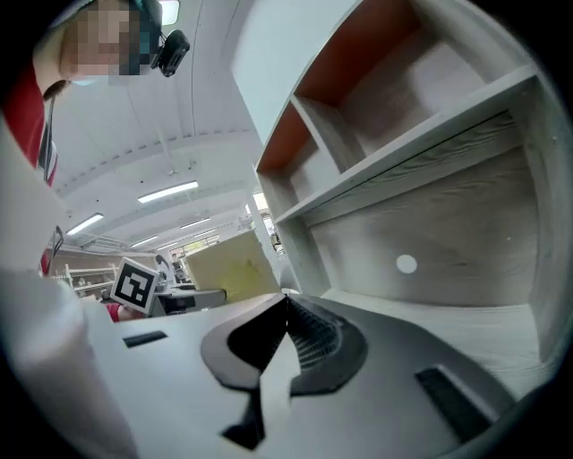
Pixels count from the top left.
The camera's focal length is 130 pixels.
Please tell me the depth of the surface at (404, 172) as seen from the camera. Roughly is fine.
About 197 mm.

Does the surface at (380, 309) fall at a range of less than 100 mm from the camera? True or false?
False.

Is the surface at (173, 194) more than 5000 mm from where the picture was taken? True or false?
False.

Distance from the surface at (315, 156) to the surface at (291, 226)? Roughly is fine.
About 247 mm.

